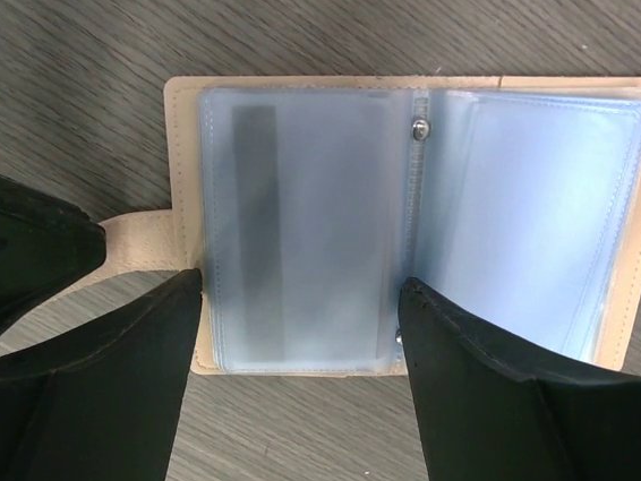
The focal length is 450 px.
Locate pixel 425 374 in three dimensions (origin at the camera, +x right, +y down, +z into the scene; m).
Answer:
(0.028, 0.036, 0.120)

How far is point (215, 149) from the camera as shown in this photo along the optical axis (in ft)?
0.439

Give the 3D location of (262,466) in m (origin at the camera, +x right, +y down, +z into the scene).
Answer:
(-0.024, 0.092, 0.180)

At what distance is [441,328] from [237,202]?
2.82 inches

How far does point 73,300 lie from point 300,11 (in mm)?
125

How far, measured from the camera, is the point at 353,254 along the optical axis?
0.145m

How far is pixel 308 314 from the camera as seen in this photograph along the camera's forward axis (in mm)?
150

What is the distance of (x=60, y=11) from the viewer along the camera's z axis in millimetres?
127

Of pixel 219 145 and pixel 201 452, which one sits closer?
pixel 219 145

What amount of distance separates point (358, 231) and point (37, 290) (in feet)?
0.303

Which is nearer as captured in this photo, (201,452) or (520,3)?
(520,3)

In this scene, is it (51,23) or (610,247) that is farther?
(610,247)

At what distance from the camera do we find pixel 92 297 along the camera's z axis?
0.511ft

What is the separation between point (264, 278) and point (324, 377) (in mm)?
48

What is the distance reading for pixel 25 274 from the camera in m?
0.109

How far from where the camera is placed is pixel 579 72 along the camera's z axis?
13.7 cm

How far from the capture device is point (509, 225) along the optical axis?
14.2 cm
